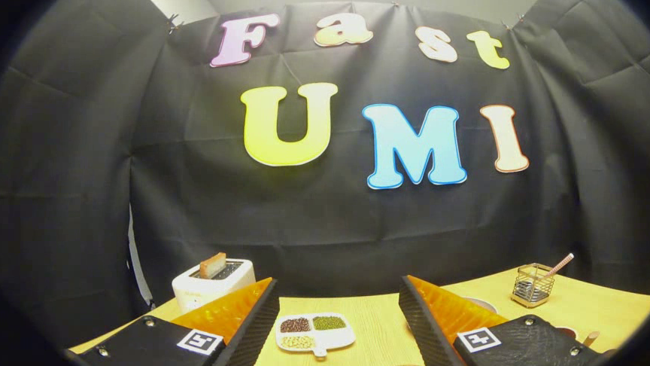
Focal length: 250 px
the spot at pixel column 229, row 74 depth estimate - 73.9 cm
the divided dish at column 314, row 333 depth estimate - 40.5 cm
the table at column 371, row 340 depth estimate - 37.7 cm
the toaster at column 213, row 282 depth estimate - 37.0 cm
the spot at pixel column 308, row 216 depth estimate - 67.9 cm
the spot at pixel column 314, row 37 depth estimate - 76.2 cm
